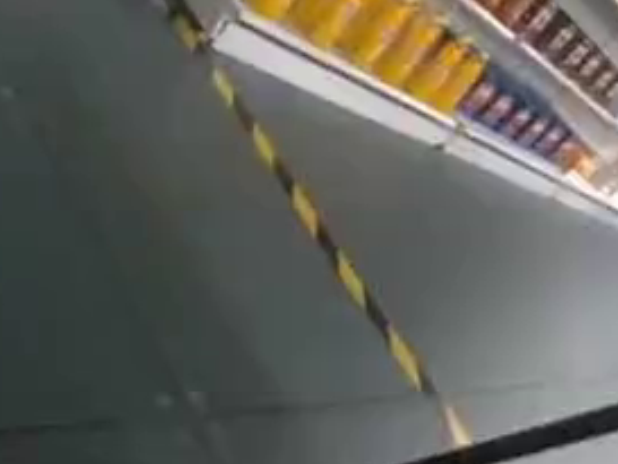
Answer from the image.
How far back from the lens is the spot at (395, 302)?

That's 1.46 m.

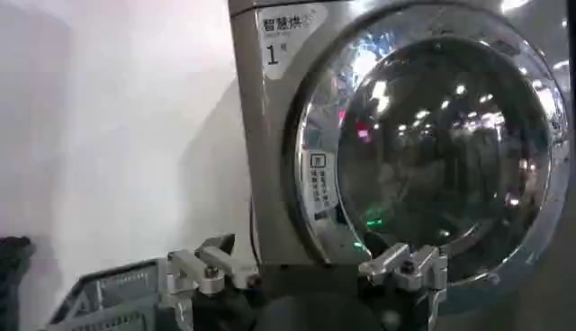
How far back from the lens is the spot at (142, 254)?

That's 1.23 m.

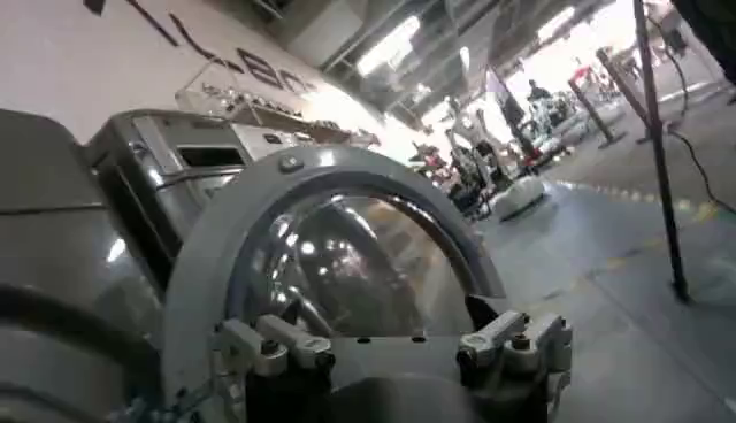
How far back from the lens is the spot at (612, 307)?

That's 1.32 m.

